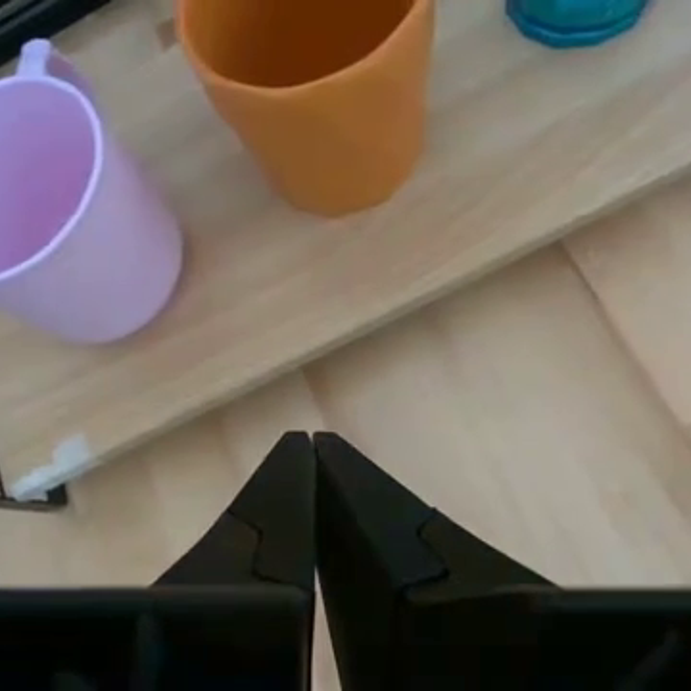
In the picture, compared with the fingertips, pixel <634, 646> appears lower.
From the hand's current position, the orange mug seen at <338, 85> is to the right.
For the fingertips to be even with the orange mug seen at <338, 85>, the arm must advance 0.109 m.
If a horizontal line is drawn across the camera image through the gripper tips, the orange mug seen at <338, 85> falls above it.
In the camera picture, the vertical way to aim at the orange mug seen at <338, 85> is up.
